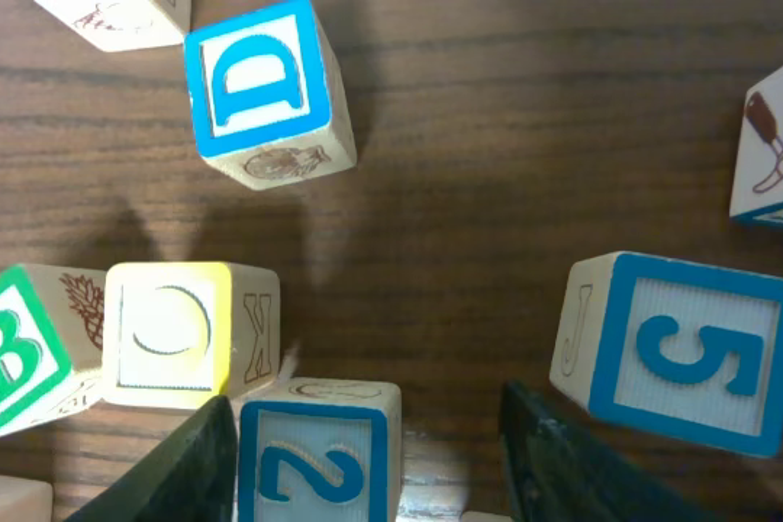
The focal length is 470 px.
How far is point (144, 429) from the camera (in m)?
0.128
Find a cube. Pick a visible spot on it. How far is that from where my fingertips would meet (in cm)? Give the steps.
Where the fingertips would meet: pixel (352, 431), depth ≈ 9.5 cm
Cube: pixel (679, 328), depth ≈ 7.8 cm
Ahead = object depth - fingertip depth = 7.8 - 9.5 = -1.7 cm
Right of the fingertips ≈ 5.4 cm
Down from the fingertips ≈ -2.3 cm
Straight-line distance = sqrt(ahead^2 + right^2 + down^2) = sqrt((-1.7)^2 + 5.4^2 + (-2.3)^2) = 6.1 cm
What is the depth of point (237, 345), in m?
0.094
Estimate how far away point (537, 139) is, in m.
0.116
